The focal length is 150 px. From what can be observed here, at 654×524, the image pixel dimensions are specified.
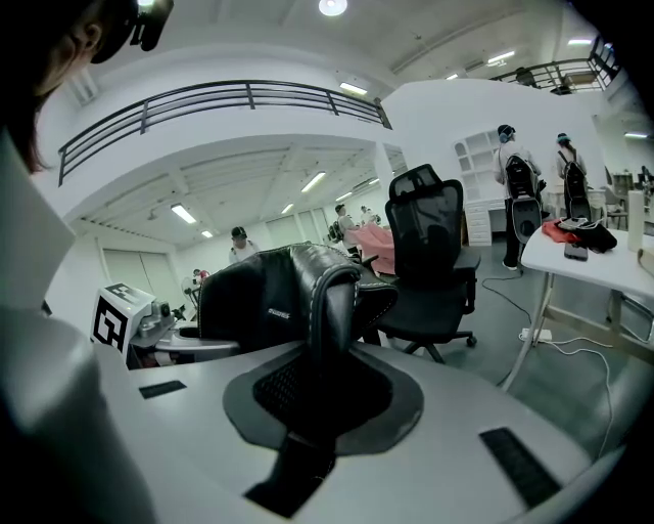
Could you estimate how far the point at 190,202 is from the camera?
2.406m

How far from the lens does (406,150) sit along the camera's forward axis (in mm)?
2677

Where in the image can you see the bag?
(250, 293)

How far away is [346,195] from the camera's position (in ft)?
16.380

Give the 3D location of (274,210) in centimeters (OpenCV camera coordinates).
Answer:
(-177.7, -170.9, 478.4)

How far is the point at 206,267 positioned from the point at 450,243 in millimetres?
5794

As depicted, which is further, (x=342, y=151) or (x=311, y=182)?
(x=311, y=182)

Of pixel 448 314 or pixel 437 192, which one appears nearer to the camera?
pixel 448 314

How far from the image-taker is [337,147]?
9.036ft

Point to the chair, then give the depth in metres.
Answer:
[434, 256], 0.803 metres

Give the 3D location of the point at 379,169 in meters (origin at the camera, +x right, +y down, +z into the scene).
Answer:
(0.981, -1.789, 2.639)

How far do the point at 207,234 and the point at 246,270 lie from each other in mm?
5460

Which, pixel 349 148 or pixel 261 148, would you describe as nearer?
pixel 261 148

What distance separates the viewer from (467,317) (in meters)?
0.973

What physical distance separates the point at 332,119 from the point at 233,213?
133.57 inches

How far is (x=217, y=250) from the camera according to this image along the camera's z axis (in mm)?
4397

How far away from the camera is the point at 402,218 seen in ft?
3.079

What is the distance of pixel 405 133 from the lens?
8.246ft

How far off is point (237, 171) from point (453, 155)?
152.48 inches
